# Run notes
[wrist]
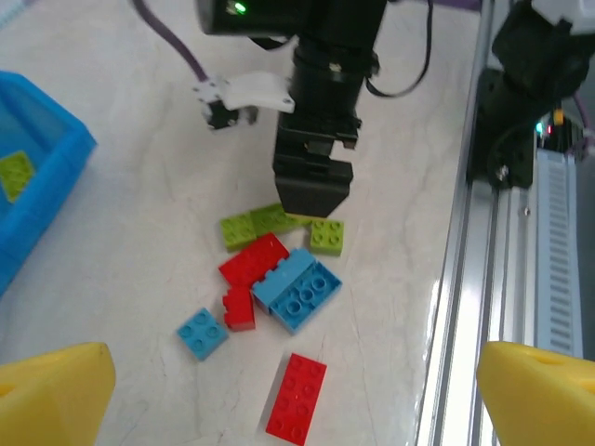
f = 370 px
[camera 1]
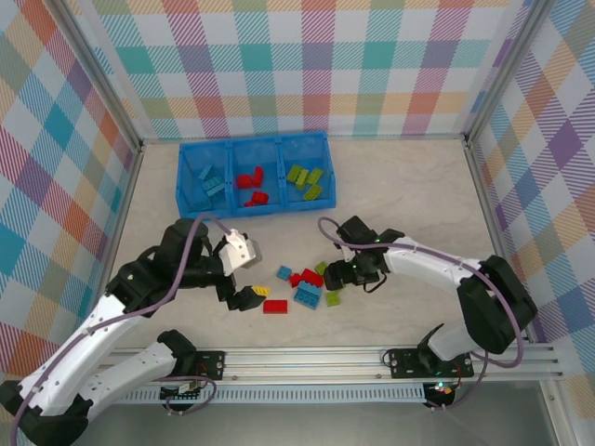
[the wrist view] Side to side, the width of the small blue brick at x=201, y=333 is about 3.3 centimetres.
